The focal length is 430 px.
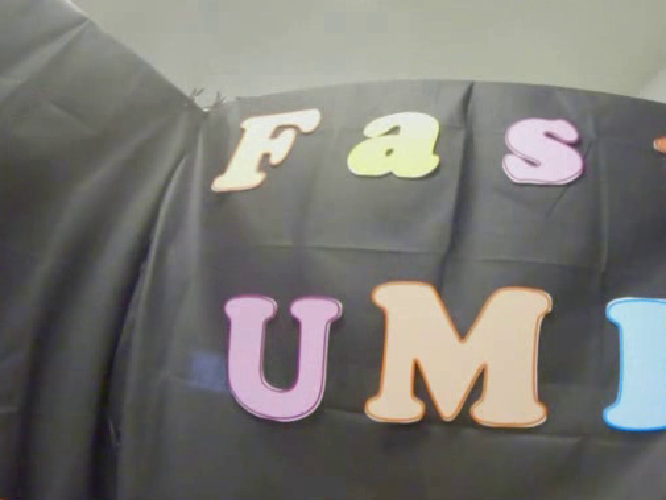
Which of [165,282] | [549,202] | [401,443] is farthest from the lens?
[165,282]

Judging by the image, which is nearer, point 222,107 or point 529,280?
point 529,280

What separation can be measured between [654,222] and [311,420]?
906mm

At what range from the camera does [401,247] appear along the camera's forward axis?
93.6cm

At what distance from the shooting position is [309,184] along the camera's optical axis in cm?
110.6

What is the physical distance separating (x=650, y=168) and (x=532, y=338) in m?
0.581

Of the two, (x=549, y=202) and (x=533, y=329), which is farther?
(x=549, y=202)

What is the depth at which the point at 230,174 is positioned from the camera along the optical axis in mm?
1226

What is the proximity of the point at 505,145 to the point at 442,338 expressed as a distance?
55.8cm

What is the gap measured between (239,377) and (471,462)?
1.818 ft

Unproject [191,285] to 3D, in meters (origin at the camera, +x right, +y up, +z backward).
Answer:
(-0.374, -0.085, -1.102)

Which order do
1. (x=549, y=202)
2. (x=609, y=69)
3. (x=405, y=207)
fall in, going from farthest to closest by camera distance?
(x=609, y=69) → (x=405, y=207) → (x=549, y=202)

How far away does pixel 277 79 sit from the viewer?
7.378 feet

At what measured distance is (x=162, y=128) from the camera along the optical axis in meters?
1.305

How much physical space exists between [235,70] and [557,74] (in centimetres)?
168.1

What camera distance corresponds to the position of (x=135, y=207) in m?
1.181

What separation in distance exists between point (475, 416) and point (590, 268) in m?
0.425

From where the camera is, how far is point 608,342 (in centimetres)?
69.9

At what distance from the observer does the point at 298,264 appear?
1008 millimetres

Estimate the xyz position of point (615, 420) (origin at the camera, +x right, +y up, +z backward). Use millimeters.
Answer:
(525, -353, -625)

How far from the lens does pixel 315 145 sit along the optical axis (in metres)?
1.163

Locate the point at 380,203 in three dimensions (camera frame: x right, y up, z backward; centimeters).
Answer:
(10.5, 12.4, -100.5)

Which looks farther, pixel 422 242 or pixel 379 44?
pixel 379 44
